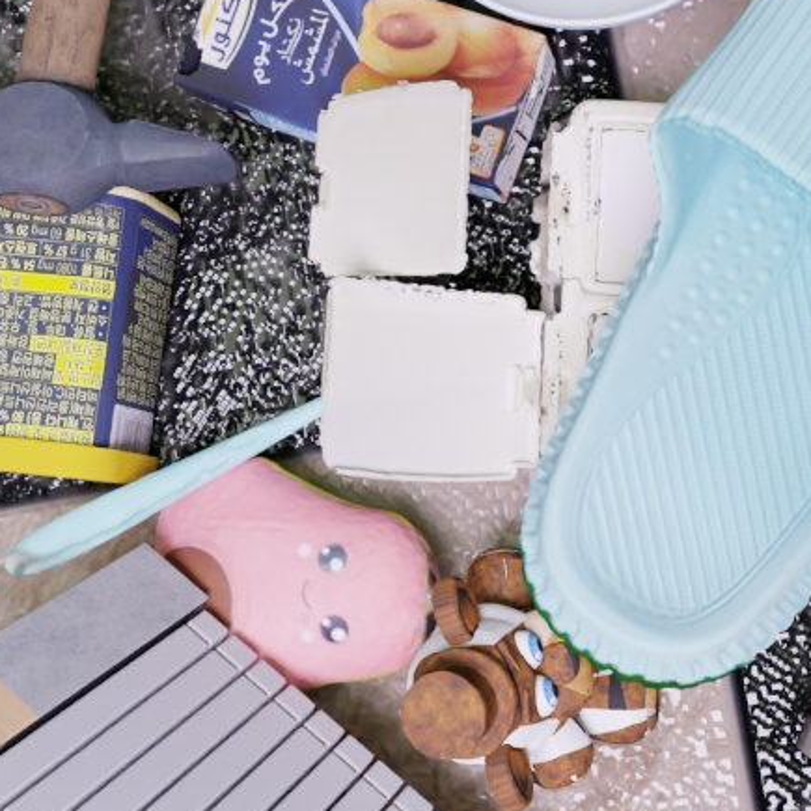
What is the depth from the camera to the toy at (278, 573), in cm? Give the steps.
Edge pixels: (204, 485), (410, 664)
True size parallel to the image plane: about 9.8 cm
Size in pixels = sqrt((410 - 204)^2 + (664 - 485)^2) = 273 px
Focal length: about 1710 px
Depth = focal length * true size / size in pixels = 1710 * 9.8 / 273 = 61.4 cm
